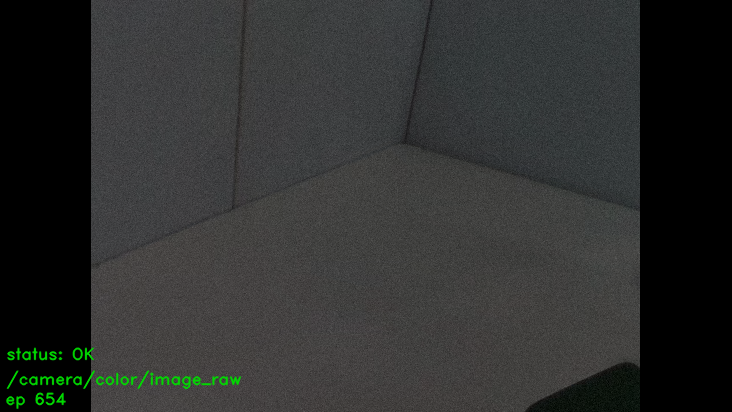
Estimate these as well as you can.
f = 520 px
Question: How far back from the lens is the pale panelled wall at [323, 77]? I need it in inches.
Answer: 22.9

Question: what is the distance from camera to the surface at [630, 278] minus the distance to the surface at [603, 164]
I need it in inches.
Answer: -8.6

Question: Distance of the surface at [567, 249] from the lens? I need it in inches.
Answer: 21.9

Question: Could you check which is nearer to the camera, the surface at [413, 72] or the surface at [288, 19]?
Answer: surface at [288, 19]

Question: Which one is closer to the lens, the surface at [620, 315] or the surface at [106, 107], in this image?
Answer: surface at [106, 107]

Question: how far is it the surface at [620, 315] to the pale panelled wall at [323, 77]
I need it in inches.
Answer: 14.9

